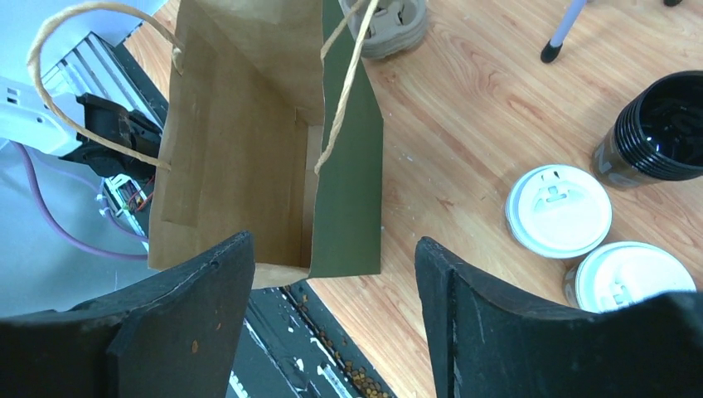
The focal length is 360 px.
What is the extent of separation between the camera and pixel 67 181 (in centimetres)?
59.9

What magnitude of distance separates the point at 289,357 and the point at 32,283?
1.498ft

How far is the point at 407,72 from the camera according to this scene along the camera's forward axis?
503mm

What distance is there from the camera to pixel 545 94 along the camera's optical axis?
1.490 ft

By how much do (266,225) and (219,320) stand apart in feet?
0.916

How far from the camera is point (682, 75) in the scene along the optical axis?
306mm

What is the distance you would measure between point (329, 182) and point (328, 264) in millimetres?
52

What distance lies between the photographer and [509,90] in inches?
18.33

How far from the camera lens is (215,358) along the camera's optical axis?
10.7 centimetres

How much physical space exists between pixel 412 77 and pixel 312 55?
0.203 meters

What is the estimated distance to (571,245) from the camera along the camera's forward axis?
1.054 feet

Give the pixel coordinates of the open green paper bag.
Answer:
(348, 166)

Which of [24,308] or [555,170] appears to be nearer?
[555,170]

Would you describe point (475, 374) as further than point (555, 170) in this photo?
No

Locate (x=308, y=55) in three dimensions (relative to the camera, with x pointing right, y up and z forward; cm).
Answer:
(-3.8, 13.7, 34.4)

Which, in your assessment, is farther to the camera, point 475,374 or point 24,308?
point 24,308

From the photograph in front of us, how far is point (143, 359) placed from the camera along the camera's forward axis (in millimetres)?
70

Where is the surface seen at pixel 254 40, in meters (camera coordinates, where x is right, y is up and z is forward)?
(-0.083, 0.139, 0.315)
